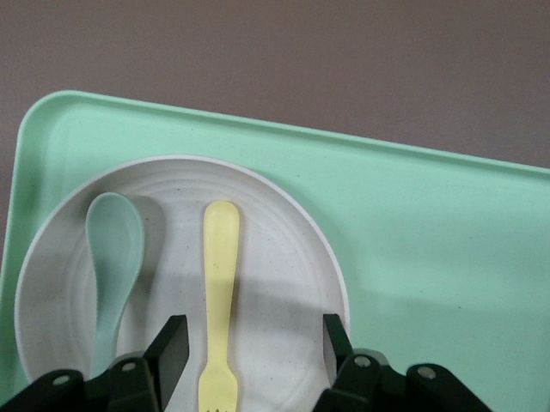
Estimate the distance from the fingertips to the muted green spoon seen at (112,249). I need it in mm. Number only.
=> 104
Is the separation between the yellow fork seen at (220,283) and the tool tip below 100mm?
=> yes
Find the offset of the plate seen at (284,249) from the fingertip point, expressed in the gripper frame. I need it in mm.
=> 16 to the right, 27 up, 52 forward
